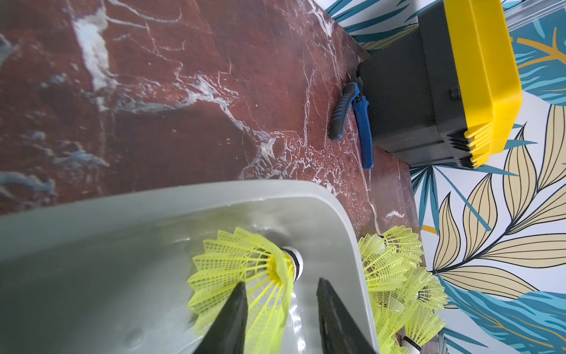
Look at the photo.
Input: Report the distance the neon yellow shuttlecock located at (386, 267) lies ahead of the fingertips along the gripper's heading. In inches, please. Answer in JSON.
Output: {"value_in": 3.6}
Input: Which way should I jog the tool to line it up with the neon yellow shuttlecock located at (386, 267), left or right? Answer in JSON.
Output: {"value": "right"}
